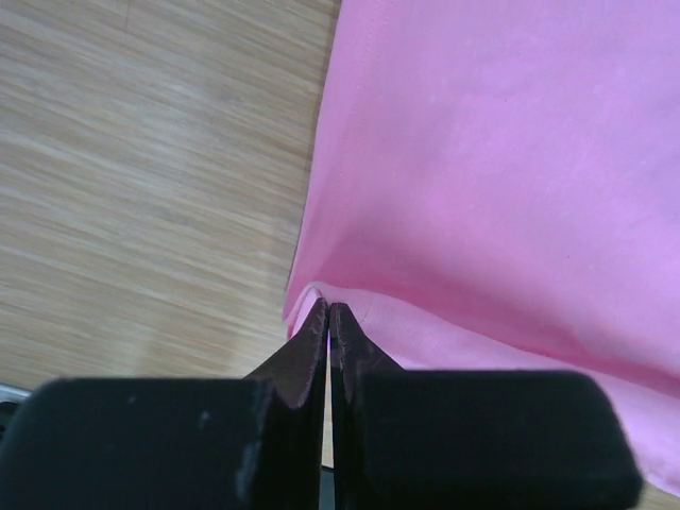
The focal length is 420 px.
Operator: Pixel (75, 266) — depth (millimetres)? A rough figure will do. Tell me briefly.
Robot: It's 230 mm away.
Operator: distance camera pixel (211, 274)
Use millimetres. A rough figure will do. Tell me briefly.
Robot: Approximately 234 mm.
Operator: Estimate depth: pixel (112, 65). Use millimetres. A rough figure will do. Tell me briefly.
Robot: That's 187 mm.
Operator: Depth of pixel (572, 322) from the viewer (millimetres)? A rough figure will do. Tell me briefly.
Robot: I'd say 254 mm.
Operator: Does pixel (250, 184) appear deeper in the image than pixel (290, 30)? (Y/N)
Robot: Y
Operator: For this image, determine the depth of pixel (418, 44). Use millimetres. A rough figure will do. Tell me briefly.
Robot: Somewhere near 185 mm.
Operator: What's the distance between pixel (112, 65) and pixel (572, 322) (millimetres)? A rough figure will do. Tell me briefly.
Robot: About 284 mm.
